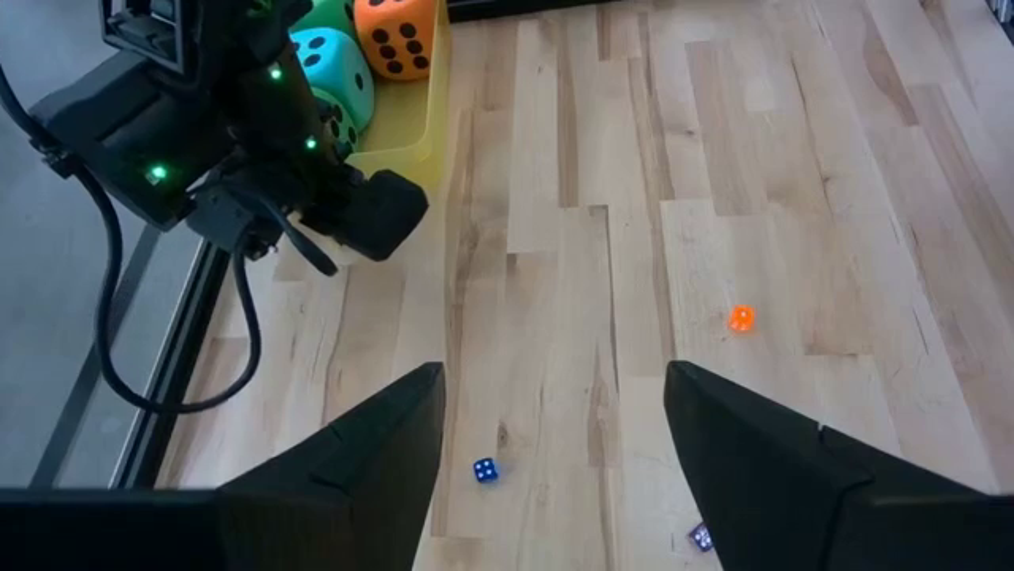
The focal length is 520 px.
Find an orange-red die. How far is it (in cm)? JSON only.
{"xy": [409, 29], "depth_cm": 51.1}
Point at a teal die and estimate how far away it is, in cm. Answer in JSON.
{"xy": [328, 54], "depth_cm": 48.0}
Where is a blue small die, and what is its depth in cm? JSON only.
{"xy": [484, 467], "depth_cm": 35.0}
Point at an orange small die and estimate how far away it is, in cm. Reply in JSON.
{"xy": [740, 318], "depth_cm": 37.1}
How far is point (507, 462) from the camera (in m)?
0.360
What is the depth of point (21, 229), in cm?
189.2
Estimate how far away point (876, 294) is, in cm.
37.0
